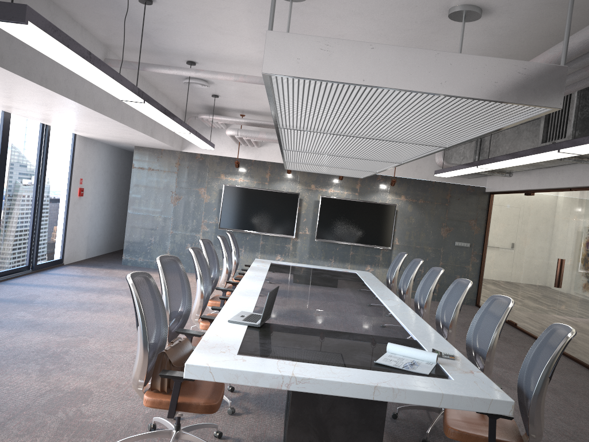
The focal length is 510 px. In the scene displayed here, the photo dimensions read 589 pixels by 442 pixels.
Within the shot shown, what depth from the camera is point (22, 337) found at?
17.5ft

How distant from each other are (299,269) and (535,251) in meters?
4.10

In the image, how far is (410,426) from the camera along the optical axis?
13.9 ft

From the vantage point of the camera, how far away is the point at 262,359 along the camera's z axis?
3.13 metres

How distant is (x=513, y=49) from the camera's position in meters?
4.64

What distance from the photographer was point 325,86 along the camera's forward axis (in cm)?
249

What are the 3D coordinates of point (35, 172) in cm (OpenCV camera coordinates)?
(-441, -83, 871)

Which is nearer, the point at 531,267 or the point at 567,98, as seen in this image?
the point at 567,98

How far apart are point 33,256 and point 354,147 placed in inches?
262

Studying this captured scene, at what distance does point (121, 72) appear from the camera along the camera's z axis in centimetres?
679

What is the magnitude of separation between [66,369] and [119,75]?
8.72 ft

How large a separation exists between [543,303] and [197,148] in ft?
23.5

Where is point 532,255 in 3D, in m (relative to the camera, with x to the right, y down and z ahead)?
(4.06, 0.58, 8.68)

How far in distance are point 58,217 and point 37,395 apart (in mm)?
6293

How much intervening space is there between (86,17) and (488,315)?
4770 mm

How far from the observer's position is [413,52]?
2.30 metres

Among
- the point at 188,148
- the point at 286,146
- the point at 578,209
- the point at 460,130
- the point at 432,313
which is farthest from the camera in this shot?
the point at 188,148

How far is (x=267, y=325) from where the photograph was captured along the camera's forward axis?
13.2ft

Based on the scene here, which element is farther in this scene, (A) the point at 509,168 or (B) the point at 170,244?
(B) the point at 170,244

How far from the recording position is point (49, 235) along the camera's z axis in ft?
30.6

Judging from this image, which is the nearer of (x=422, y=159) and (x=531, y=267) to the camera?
(x=531, y=267)

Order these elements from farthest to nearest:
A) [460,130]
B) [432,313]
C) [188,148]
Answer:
1. [188,148]
2. [432,313]
3. [460,130]

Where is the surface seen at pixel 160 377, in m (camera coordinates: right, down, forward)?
(-0.83, 0.96, 3.15)
